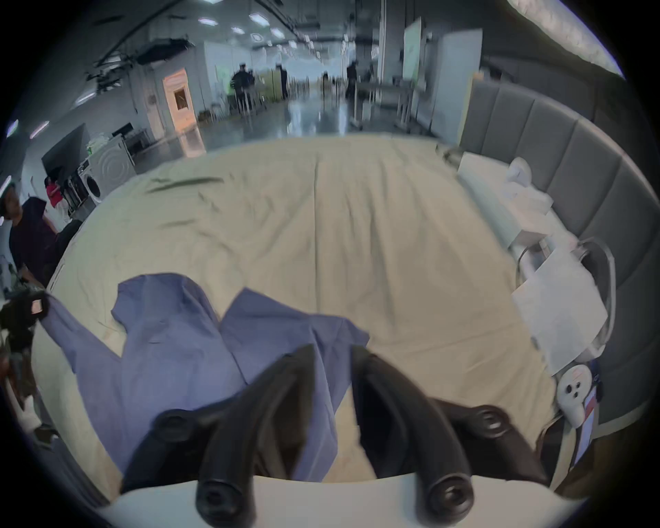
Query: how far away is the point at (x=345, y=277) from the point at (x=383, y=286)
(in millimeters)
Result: 49 mm
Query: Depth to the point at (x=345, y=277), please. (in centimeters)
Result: 24.5 cm
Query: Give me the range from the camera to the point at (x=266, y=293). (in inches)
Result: 9.1 in
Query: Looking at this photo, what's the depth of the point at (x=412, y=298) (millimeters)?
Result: 224 mm
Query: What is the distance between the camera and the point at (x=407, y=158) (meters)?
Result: 0.490 m
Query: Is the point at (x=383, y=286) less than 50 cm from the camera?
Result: yep
